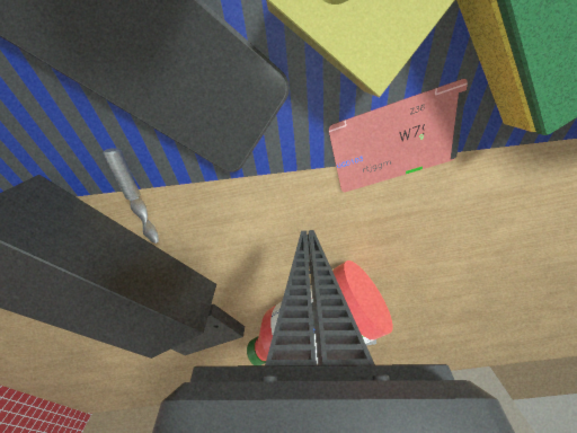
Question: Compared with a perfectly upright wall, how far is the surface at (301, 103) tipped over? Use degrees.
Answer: 90 deg

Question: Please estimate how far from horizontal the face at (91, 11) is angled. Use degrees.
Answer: 0 deg

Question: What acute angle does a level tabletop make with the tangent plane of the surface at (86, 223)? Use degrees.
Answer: 90 deg

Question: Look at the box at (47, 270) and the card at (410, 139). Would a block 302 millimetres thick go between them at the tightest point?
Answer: no

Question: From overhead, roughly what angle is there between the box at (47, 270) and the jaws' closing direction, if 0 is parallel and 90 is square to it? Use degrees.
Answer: 54 deg

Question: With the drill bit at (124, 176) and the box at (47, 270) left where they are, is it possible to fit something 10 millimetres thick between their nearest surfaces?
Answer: no

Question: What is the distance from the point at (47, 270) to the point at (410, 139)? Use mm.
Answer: 255 millimetres

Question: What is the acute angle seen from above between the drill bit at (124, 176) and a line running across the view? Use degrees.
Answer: 89 deg

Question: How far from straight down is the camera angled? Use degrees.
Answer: 36 deg

